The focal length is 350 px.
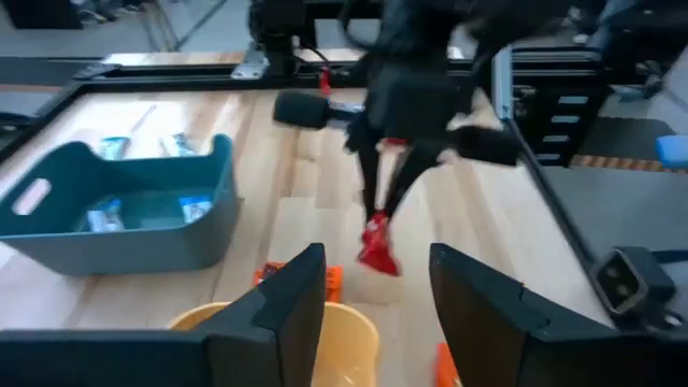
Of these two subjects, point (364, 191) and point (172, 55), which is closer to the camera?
point (364, 191)

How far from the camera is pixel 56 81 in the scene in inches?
100.51

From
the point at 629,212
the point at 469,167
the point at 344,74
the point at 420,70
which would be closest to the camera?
the point at 420,70

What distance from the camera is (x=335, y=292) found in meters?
0.322

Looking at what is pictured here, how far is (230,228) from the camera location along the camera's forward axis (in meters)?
0.369

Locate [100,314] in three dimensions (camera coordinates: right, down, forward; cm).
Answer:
(-22.8, 10.9, 31.9)

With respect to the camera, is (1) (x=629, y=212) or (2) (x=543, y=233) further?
(1) (x=629, y=212)

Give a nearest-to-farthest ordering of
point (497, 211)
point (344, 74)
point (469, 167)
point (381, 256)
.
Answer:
point (381, 256) → point (497, 211) → point (469, 167) → point (344, 74)

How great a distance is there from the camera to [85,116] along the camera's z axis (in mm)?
572

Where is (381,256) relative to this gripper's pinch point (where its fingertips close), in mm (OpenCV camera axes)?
(15, 25, 146)

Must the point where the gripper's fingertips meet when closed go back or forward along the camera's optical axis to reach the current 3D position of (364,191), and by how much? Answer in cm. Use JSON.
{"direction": "forward", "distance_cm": 16.9}

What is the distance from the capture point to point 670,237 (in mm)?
1417

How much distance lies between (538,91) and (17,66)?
3738 mm

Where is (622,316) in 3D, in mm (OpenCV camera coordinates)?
(233, 101, 291)

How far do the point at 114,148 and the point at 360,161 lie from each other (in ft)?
1.364

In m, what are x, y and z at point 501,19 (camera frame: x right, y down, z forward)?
(0.092, -0.106, 0.206)

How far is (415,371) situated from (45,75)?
11.386 ft

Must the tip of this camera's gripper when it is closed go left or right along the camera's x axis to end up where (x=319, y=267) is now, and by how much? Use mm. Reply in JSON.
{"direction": "left", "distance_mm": 17}

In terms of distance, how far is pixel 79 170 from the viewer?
39.0cm

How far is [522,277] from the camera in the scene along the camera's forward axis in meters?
0.338

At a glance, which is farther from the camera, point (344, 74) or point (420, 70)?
point (344, 74)

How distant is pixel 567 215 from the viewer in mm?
392

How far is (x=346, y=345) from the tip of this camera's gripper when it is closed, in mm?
167

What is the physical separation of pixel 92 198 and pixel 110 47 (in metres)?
3.367

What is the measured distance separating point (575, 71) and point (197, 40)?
323.5 centimetres

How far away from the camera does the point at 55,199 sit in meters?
0.368

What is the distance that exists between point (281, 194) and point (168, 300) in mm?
170
